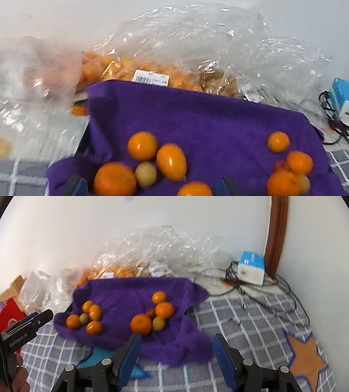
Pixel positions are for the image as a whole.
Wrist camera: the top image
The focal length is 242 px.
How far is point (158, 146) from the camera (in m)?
0.30
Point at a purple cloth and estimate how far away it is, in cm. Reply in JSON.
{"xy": [211, 120], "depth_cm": 35.7}
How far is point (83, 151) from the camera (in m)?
0.25
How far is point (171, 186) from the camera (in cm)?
25.9
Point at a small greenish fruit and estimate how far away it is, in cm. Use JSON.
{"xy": [147, 174], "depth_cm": 24.3}
